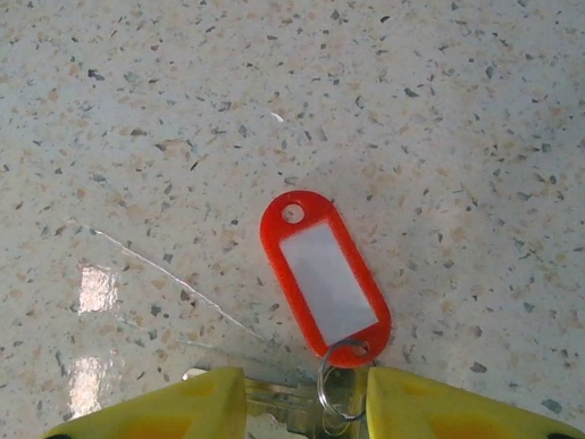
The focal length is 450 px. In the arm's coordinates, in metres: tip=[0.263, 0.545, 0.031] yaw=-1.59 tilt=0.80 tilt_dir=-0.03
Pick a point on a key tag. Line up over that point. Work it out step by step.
Key tag: pixel (334, 296)
Where the gripper would land: (305, 388)
Error right in the image ≈ 0.008 m
Error up in the image ≈ 0.022 m
Image right, in the arm's axes = (cos(yaw), sin(yaw)) = (cos(-1.59), sin(-1.59)) = (-0.019, -1.000)
Image up, in the arm's axes = (-sin(yaw), cos(yaw)) = (1.000, -0.019)
Move = error right · image right + error up · image up = 0.008 · (-0.019, -1.000) + 0.022 · (1.000, -0.019) = (0.022, -0.008) m
New position = tip + move = (0.263, 0.545) + (0.022, -0.008) = (0.285, 0.537) m
Distance to move = √(0.022² + (-0.008)²) = 0.023 m
Lined up to begin with (within 0.02 m)? 0.023 ≥ 0.02, so no
